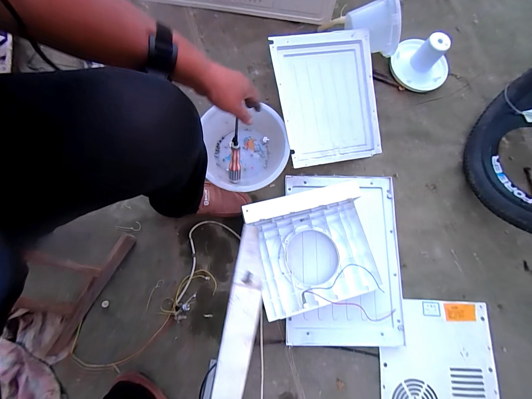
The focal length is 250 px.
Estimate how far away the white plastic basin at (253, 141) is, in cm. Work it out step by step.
Endpoints: (205, 146), (289, 146)
Actual size: about 23.8 cm
Size in pixels = 289 - 205 = 84 px
Distance = focal length * actual size / size in pixels = 250 * 23.8 / 84 = 70.8 cm
